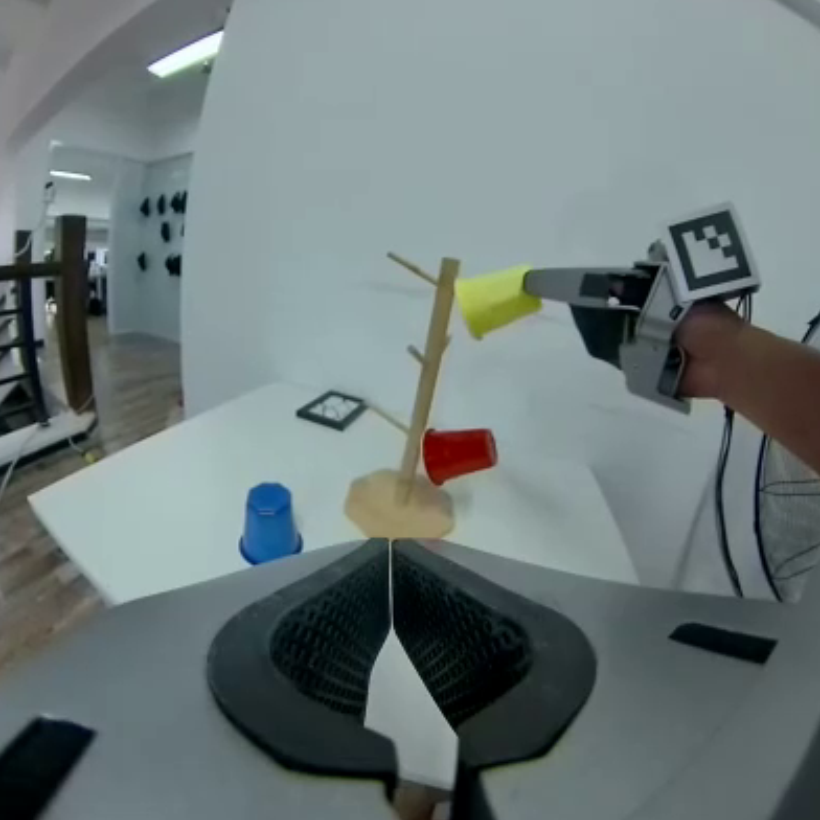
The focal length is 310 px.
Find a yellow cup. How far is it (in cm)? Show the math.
Location: (492, 300)
Opposite edges: (491, 274), (506, 324)
Size in the image = sqrt((506 - 491)^2 + (324 - 274)^2) = 52 px
Real size: about 5.3 cm
Depth = focal length * real size / size in the image = 310 * 5.3 / 52 = 31.6 cm
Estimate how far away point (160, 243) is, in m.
3.30
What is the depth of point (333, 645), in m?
0.07
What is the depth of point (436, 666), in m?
0.07
